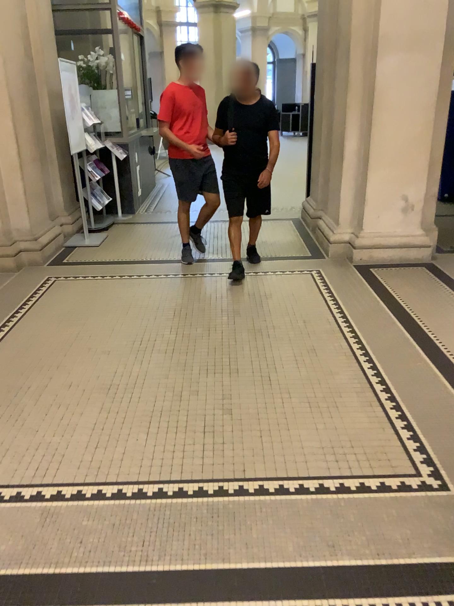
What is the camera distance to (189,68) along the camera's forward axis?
14.0ft

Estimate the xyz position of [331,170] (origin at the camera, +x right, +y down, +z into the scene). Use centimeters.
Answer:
(103, -123, 491)

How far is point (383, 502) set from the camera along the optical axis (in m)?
1.89

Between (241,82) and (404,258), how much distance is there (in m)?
2.09

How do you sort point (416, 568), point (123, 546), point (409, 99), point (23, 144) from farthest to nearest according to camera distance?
point (23, 144) > point (409, 99) > point (123, 546) > point (416, 568)

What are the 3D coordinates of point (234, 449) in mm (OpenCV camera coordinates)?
(35, 673, 2207)

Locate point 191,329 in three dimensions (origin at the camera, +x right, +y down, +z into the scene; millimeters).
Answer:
(-231, 219, 3365)

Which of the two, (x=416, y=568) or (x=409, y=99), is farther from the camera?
(x=409, y=99)

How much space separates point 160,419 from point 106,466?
0.39 metres

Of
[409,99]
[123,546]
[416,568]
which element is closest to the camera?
[416,568]

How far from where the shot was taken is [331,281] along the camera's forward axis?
13.6 feet

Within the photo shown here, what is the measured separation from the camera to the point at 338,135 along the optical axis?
4.66 meters

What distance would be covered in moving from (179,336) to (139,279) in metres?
1.22

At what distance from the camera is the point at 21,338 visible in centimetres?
329

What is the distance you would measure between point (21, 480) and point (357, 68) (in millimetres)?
4002

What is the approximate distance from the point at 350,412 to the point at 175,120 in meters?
2.96

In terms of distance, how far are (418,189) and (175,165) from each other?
85.8 inches

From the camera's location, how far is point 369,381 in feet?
8.89

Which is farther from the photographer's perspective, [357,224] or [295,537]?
[357,224]

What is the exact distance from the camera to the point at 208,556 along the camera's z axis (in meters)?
1.71

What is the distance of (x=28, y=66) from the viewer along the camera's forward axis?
15.3ft

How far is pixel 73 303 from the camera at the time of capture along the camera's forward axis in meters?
3.85
